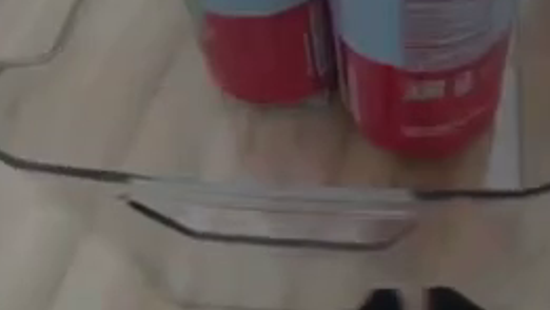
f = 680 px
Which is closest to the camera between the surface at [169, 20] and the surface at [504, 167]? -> the surface at [504, 167]
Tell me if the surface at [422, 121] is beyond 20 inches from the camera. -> no
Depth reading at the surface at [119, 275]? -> roughly 10.9 inches
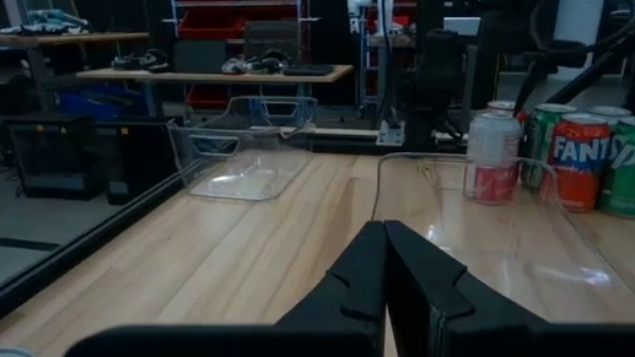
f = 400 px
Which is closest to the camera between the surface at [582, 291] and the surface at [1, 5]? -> the surface at [582, 291]
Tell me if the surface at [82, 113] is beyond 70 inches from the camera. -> yes
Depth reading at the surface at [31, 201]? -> roughly 110.4 inches
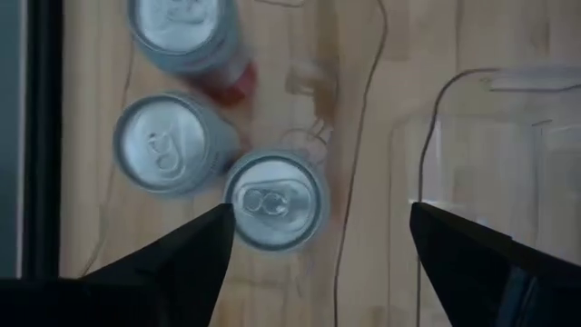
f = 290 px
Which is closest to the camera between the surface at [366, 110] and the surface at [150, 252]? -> the surface at [150, 252]
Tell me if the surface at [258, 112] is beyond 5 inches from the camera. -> yes
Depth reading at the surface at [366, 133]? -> roughly 11.2 inches
